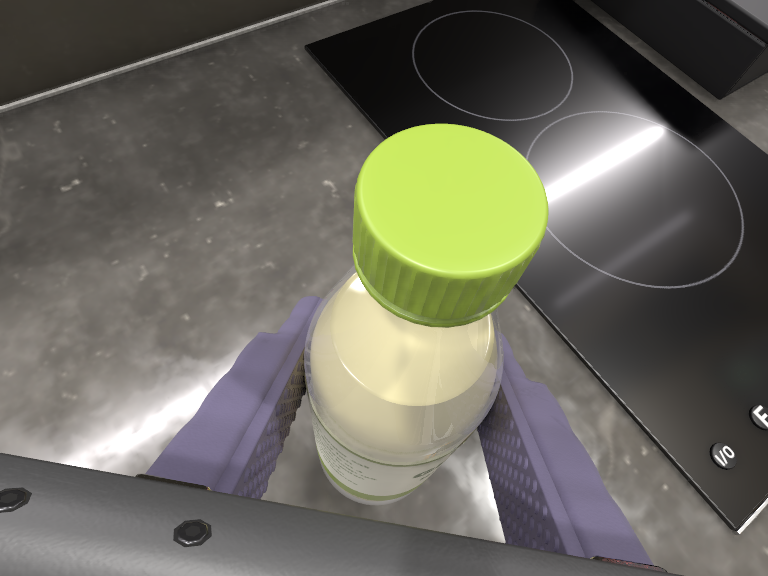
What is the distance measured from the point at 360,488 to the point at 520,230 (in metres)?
0.15

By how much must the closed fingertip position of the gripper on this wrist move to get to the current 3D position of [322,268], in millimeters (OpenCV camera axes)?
(-51, -36, 171)

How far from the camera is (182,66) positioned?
46.5 centimetres

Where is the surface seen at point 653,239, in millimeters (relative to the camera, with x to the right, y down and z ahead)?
(218, -39, 415)

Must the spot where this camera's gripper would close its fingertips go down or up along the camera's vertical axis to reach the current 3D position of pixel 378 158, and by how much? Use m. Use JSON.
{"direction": "up", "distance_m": 0.044}

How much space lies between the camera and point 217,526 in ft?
0.22

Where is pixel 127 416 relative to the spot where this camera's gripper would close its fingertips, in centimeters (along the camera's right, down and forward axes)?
(-16.4, 5.8, 10.8)

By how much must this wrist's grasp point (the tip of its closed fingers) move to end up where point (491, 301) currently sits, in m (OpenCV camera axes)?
(0.014, -0.019, -0.115)

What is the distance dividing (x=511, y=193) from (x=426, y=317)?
2.7 cm

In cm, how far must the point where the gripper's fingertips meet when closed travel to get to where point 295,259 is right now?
19.2

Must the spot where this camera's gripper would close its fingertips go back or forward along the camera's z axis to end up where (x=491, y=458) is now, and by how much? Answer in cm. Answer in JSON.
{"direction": "back", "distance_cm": 5.9}

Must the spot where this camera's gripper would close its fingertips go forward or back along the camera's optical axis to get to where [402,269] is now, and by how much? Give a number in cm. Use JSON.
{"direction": "back", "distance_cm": 12.4}

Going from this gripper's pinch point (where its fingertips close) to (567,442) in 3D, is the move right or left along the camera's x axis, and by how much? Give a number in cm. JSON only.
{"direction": "right", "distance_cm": 4.0}

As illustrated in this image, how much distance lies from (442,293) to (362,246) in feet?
0.06

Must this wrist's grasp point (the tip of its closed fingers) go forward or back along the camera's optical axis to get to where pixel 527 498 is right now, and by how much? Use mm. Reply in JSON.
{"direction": "back", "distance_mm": 94}

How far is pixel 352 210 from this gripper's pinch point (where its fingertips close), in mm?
218

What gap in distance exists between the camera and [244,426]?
0.11 m

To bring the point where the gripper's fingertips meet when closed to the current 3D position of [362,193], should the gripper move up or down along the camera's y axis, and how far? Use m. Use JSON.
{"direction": "up", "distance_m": 0.037}

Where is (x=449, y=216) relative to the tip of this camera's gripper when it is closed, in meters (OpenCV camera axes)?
(0.005, -0.033, -0.121)

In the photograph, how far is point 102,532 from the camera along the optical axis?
6.4 centimetres
